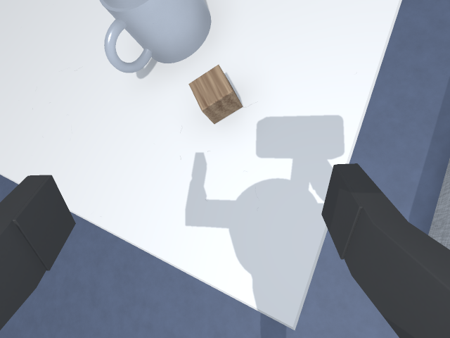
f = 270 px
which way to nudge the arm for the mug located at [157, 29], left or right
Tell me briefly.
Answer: Left!
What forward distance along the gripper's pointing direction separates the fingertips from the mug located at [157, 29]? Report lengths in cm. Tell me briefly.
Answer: About 21.0 centimeters along the axis.
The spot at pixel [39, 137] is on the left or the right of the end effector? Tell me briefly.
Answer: Left, that's it.
